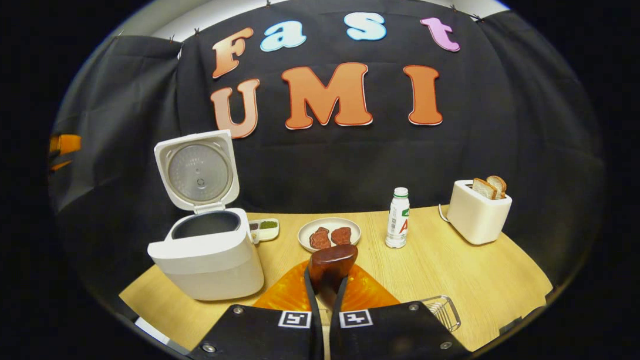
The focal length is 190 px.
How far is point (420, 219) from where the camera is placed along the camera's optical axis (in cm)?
61.0

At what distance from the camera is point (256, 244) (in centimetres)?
58.5

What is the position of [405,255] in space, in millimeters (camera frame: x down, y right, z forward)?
(233, 230, 438)

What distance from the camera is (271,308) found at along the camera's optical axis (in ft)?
0.247

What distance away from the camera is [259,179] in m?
0.897

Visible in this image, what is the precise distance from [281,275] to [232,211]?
0.250m

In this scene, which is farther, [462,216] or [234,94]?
[234,94]

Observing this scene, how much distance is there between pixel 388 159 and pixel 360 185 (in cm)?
17.9

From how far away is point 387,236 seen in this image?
494 mm

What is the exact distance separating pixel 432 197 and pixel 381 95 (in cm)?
55.7

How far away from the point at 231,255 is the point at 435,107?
884 mm

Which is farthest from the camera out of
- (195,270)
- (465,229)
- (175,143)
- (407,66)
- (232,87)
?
(232,87)

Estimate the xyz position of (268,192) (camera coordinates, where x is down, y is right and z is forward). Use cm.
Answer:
(7.3, -25.5, 91.0)

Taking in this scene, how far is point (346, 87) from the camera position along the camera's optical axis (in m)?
0.684

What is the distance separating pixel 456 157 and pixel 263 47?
3.537ft

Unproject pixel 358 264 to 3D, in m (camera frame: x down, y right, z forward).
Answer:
(0.250, 0.099, 0.439)

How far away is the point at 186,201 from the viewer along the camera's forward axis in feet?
1.516

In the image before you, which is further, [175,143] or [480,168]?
[480,168]

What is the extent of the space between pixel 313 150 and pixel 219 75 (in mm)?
712

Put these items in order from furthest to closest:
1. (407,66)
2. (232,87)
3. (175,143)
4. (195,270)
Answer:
(232,87), (407,66), (175,143), (195,270)

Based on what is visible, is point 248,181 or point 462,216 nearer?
point 462,216

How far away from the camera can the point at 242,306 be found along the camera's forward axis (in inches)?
2.59

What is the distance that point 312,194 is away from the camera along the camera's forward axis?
86.2 cm
